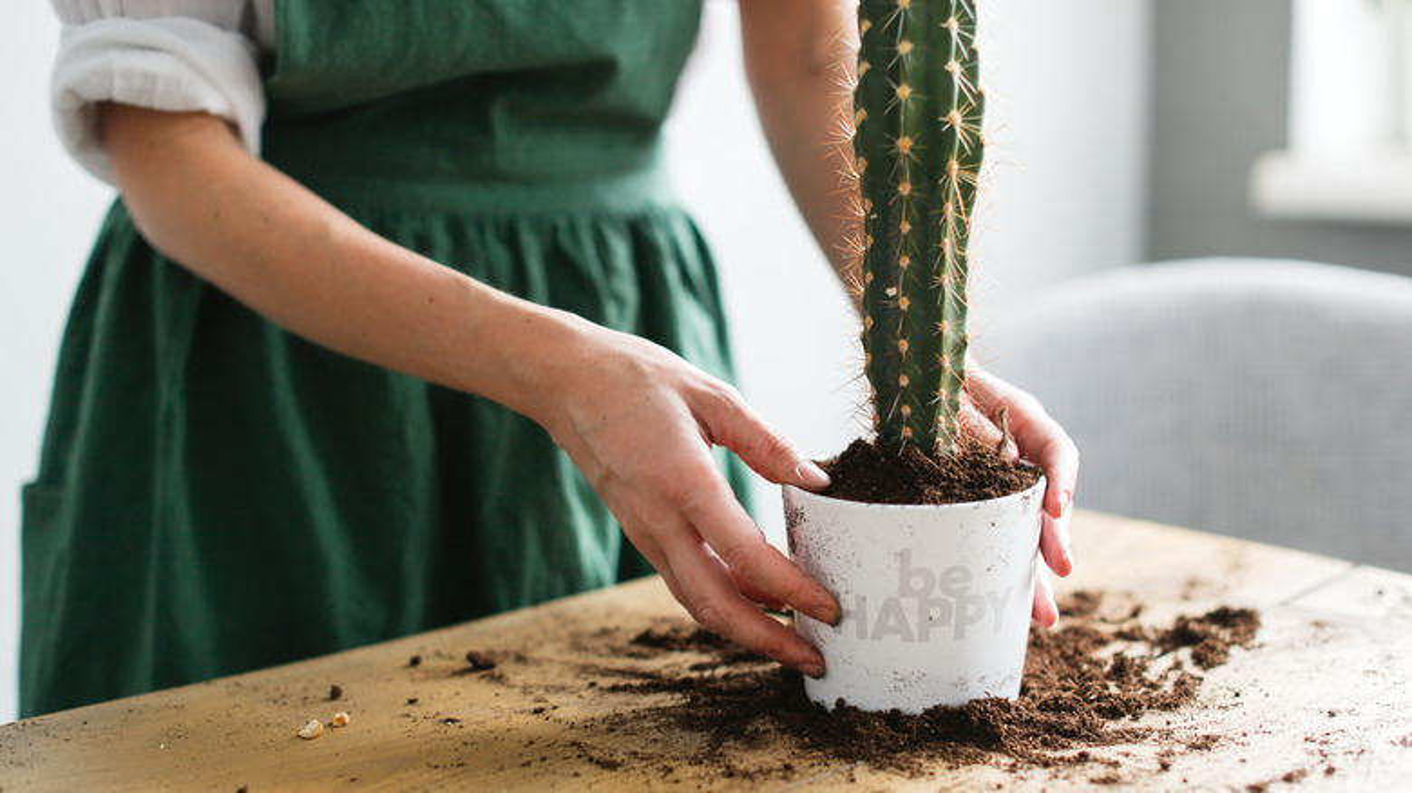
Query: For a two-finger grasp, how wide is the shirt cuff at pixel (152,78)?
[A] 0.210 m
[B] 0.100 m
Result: [B] 0.100 m
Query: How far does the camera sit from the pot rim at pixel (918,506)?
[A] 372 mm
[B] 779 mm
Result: [B] 779 mm
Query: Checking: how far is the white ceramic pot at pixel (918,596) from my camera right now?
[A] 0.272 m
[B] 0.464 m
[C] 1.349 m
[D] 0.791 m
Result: [D] 0.791 m
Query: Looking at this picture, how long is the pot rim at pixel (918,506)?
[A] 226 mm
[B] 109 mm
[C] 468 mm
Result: [B] 109 mm
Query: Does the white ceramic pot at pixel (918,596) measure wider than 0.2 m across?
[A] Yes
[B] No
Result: [B] No
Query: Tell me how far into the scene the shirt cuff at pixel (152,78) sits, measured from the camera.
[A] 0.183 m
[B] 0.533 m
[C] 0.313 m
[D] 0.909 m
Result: [D] 0.909 m
